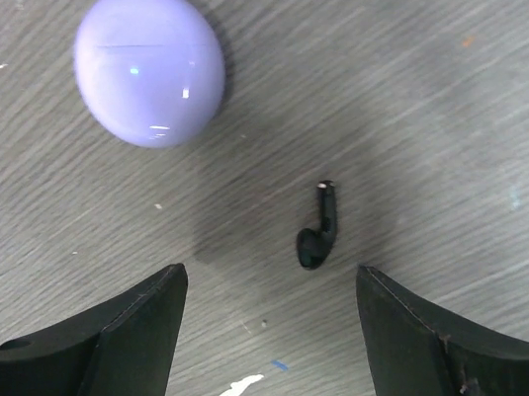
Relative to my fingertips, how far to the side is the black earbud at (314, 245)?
1.7 cm to the right, roughly.
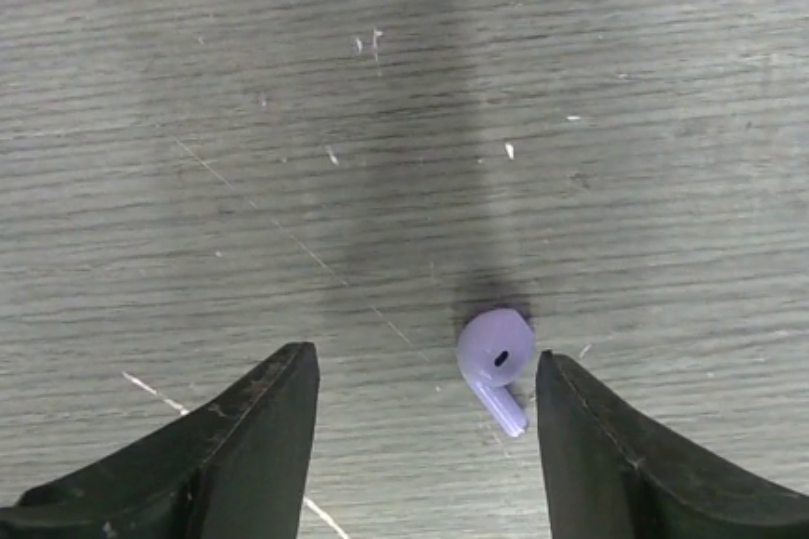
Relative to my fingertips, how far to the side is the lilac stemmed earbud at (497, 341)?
1.6 cm to the right, roughly.
